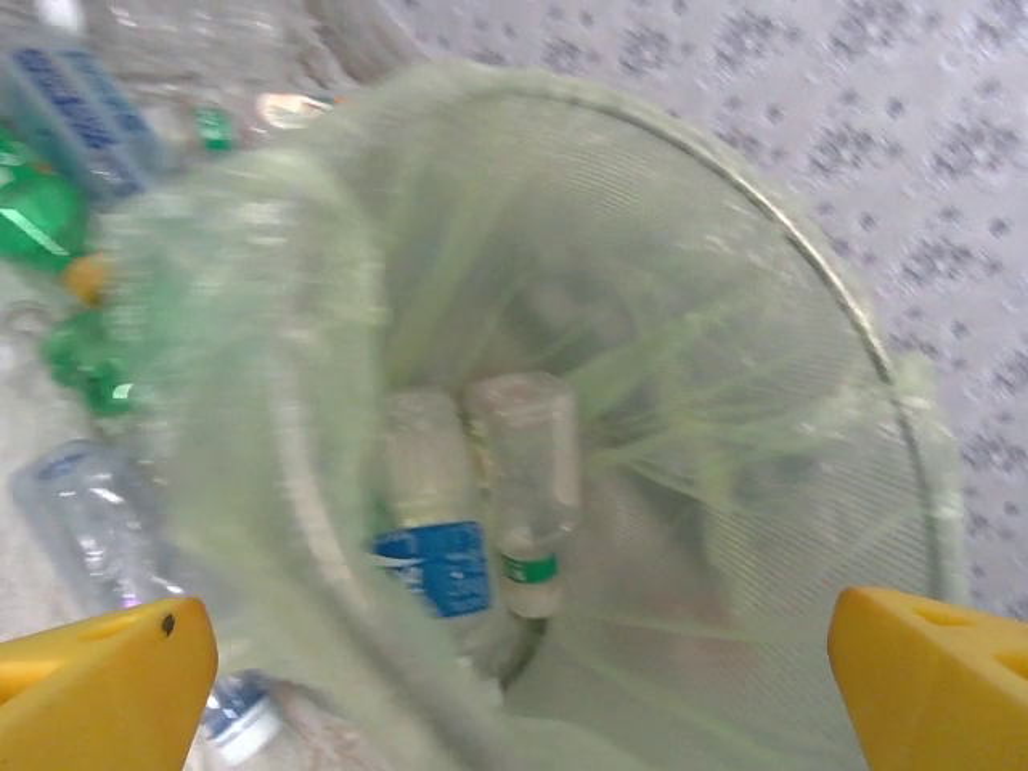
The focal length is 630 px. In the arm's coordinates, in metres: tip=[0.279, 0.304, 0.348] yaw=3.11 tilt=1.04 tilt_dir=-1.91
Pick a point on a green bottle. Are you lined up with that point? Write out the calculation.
Green bottle: pixel (44, 220)
Spot straight below the gripper: (425, 657)
Error right in the picture ~ -0.165 m
Error up in the picture ~ 0.248 m
Picture right, in the arm's axes = (cos(yaw), sin(yaw)) = (cos(3.11), sin(3.11)) = (-1.000, 0.032)
Picture up, in the arm's axes = (-sin(yaw), cos(yaw)) = (-0.032, -1.000)
Move = error right * picture right + error up * picture up = -0.165 * (-1.000, 0.032) + 0.248 * (-0.032, -1.000) = (0.157, -0.253) m
Goal = tip + move = (0.279, 0.304) + (0.157, -0.253) = (0.436, 0.051) m
Distance to move = sqrt(0.157**2 + (-0.253)**2) = 0.298 m
Lined up (within 0.02 m)? 0.298 >= 0.02, so no
